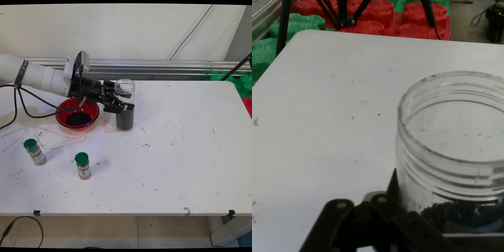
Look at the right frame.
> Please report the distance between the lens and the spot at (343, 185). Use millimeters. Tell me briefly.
Maybe 352 mm.
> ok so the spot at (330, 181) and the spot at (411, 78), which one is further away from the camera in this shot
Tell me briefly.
I'd go with the spot at (411, 78).
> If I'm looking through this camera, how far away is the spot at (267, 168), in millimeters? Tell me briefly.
The camera is 372 mm from the spot at (267, 168).
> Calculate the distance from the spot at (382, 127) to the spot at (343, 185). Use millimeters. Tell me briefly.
Best guess: 108 mm.
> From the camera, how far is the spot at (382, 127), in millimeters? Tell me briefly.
I'd say 430 mm.
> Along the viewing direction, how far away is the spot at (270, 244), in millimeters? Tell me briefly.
300 mm, roughly.
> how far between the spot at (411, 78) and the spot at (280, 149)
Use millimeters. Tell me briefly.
About 238 mm.
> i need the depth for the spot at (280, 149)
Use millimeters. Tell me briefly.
Roughly 397 mm.
